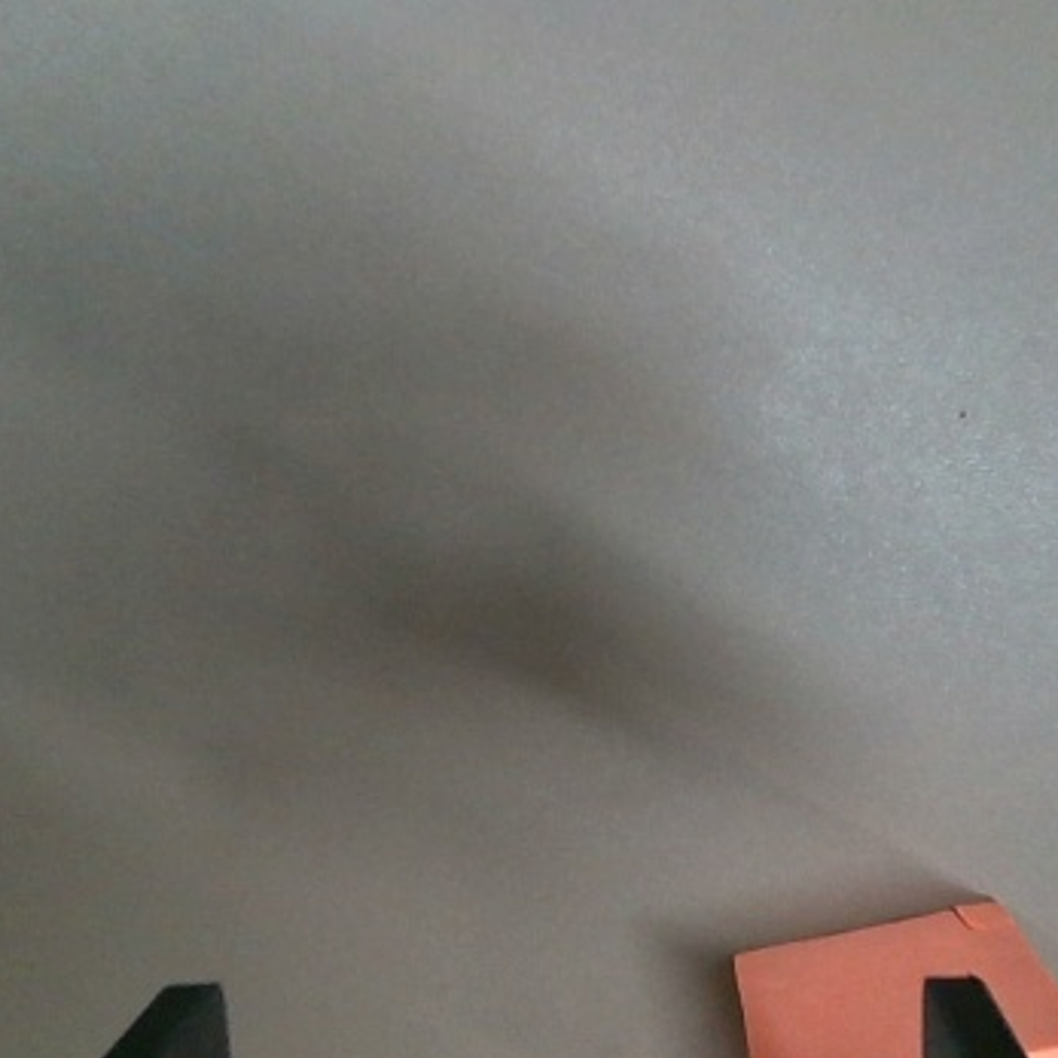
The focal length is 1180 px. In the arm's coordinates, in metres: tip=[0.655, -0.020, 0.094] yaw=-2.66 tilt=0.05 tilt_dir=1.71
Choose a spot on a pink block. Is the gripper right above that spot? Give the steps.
Pink block: pixel (836, 998)
Going straight down, the gripper lands at: (609, 766)
Offset right in the picture ≈ 0.048 m
Offset up in the picture ≈ -0.042 m
Picture right, in the arm's axes = (cos(yaw), sin(yaw)) = (cos(-2.66), sin(-2.66)) = (-0.886, -0.463)
Picture up, in the arm's axes = (-sin(yaw), cos(yaw)) = (0.463, -0.886)
Move = offset right × picture right + offset up × picture up = 0.048 × (-0.886, -0.463) + (-0.042) × (0.463, -0.886) = (-0.062, 0.015) m
Target = tip + move = (0.655, -0.020) + (-0.062, 0.015) = (0.593, -0.005) m
Length of the move = √((-0.062)² + 0.015²) = 0.064 m
Lined up (within 0.02 m)? 0.064 ≥ 0.02, so no
